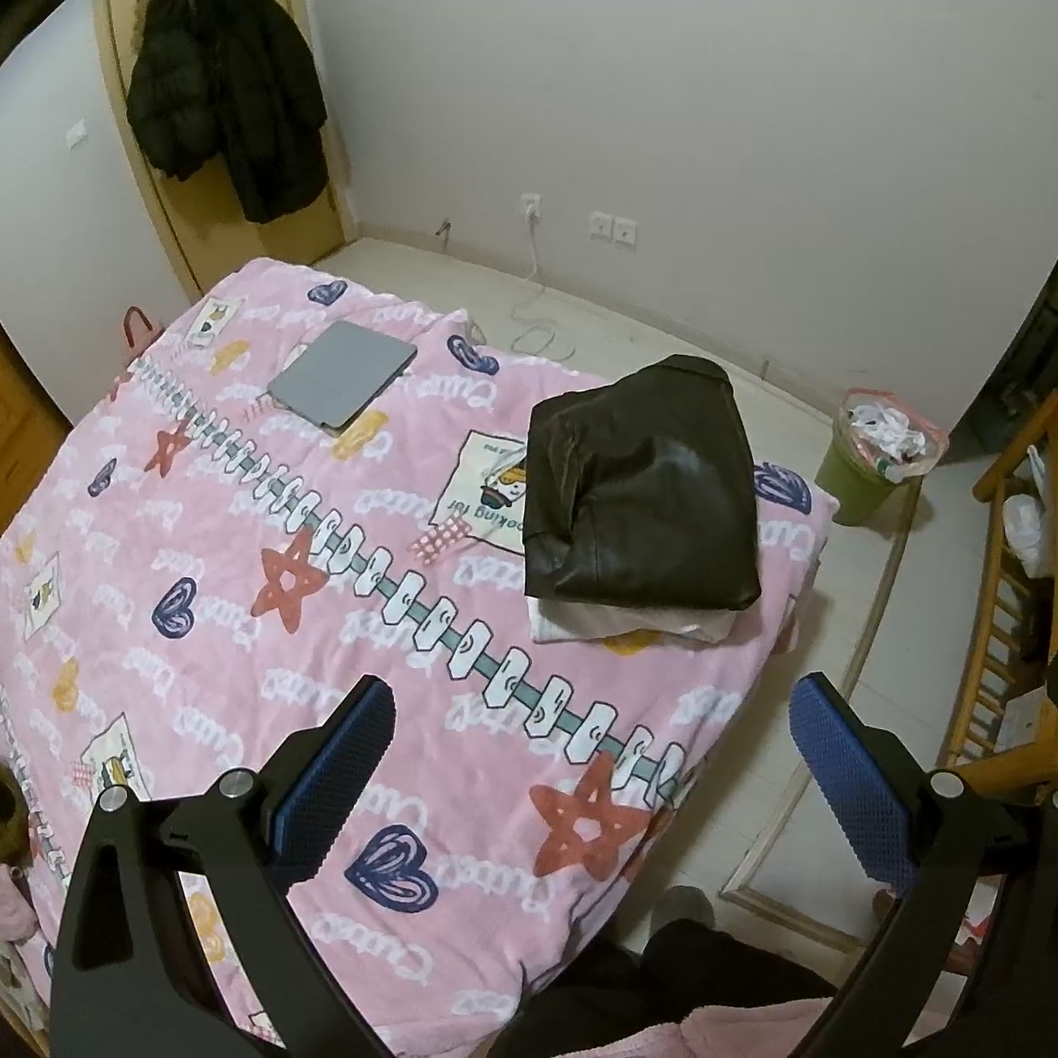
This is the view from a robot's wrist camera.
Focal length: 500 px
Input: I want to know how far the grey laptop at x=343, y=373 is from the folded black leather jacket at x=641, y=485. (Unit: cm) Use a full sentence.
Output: A string stretched from the grey laptop to the folded black leather jacket would measure 68.4 centimeters.
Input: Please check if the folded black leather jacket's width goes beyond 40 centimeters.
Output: No.
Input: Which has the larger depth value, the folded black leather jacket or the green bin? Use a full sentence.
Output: Out of the folded black leather jacket and the green bin, the one further from the camera is the green bin.
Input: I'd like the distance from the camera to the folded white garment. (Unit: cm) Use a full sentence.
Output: The z-distance from the camera to the folded white garment is 62.7 centimeters.
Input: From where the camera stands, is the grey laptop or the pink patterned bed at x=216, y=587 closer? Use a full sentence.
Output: Of the grey laptop and the pink patterned bed, the one in front from the camera's view is the pink patterned bed.
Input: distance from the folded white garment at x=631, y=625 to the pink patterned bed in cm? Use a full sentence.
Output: Between the folded white garment and the pink patterned bed, the distance is 67.6 centimeters.
